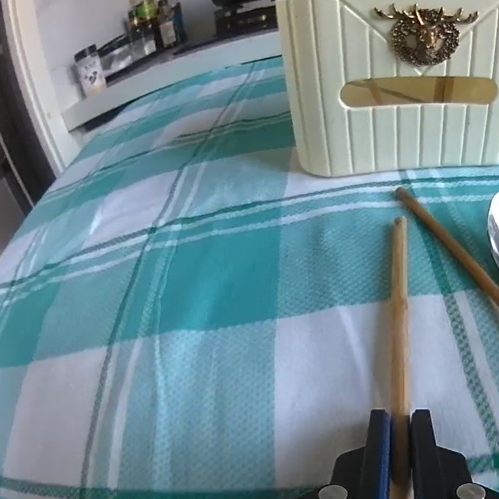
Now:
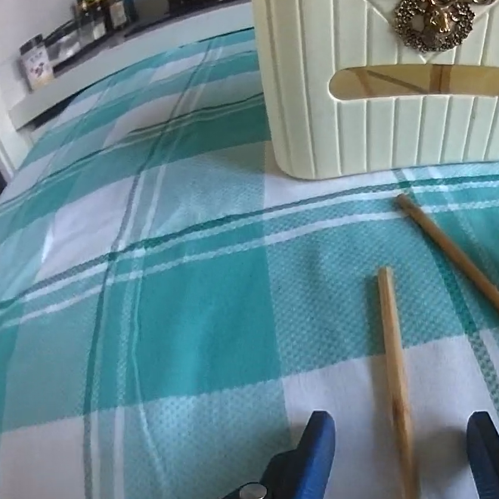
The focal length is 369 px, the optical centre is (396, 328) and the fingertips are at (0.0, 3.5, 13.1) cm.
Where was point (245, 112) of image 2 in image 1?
[279, 124]
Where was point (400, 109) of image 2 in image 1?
[401, 116]
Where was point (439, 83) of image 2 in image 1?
[441, 96]
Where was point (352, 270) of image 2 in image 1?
[349, 242]
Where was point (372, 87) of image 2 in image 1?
[382, 100]
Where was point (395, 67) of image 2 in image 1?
[396, 80]
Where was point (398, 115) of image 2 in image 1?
[400, 121]
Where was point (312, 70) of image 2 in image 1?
[325, 83]
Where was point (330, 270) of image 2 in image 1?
[331, 242]
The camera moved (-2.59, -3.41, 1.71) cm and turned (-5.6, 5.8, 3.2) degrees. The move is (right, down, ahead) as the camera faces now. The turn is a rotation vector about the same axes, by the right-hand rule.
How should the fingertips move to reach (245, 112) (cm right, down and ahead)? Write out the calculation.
Match in image 1: (279, 124)
Lens distortion: too large to triangulate
Depth by eye ≈ 24.2 cm
Right of the camera ≈ -12.1 cm
Down from the camera ≈ -17.3 cm
Offset = (right, down, depth) - fingertips = (-12.1, -17.3, 24.2) - (0.0, 3.5, 13.1) = (-12.1, -20.8, 11.1) cm
If I closed now, would that point be between the fingertips? no
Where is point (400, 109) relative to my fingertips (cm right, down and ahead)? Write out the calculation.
Match in image 1: (401, 116)
Lens distortion: noticeable, but triangulation still works here
Corrected for the turn = (401, 116) rotated by (5.6, -5.8, -3.2) degrees = (349, 65)
Parallax in x = 349 - 400 = -51 px
Pixels from centre = 349 - 396 = -47 px
Depth = (focal length · move right - pixels from centre · move ahead) / parallax = (369 · (-2.59) - (-47) · 1.71) / (-51) = (-955.71 - (-80.37)) / (-51) = -875.34 / (-51) = 17.2 cm
Right of the camera ≈ 0.2 cm
Down from the camera ≈ -11.6 cm
Offset = (right, down, depth) - fingertips = (0.2, -11.6, 17.2) - (0.0, 3.5, 13.1) = (0.2, -15.1, 4.1) cm
If I closed now, would that point be between the fingertips? no
